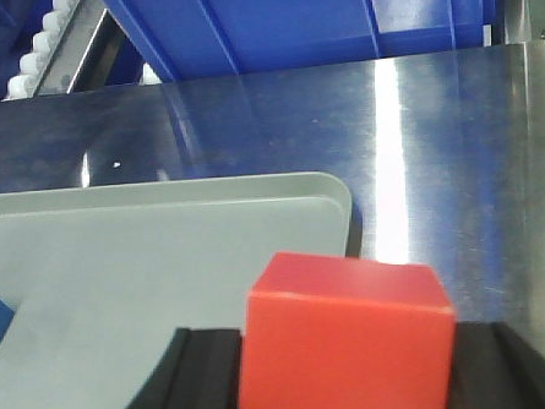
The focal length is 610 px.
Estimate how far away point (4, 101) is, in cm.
63.5
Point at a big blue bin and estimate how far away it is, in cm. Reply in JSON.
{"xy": [210, 1], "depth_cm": 50.7}
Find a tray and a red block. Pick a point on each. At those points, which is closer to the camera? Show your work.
Tray: at (103, 268), depth: about 42.0 cm
Red block: at (348, 339), depth: about 9.7 cm
Depths: 9.7 < 42.0
Closer: red block
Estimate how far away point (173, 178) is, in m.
0.480
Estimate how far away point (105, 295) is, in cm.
40.2
